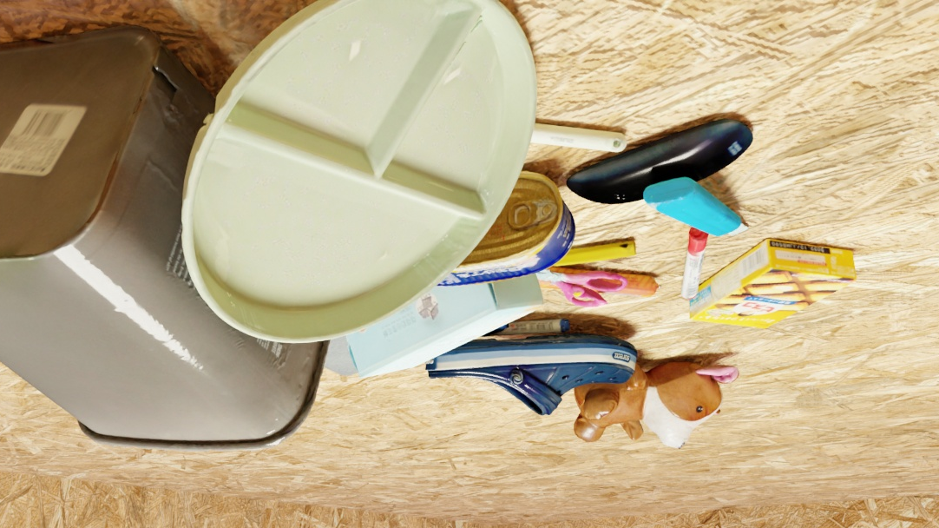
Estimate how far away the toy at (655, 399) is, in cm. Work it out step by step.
Edge pixels: (574, 396), (721, 401)
Physical span ~ 19.1 cm
Span in the image = sqrt((721 - 574)**2 + (401 - 396)**2) = 147 px
Focal length ~ 800 px
Distance = focal length * physical span / span in the image = 800 * 19.1 / 147 = 103.9 cm
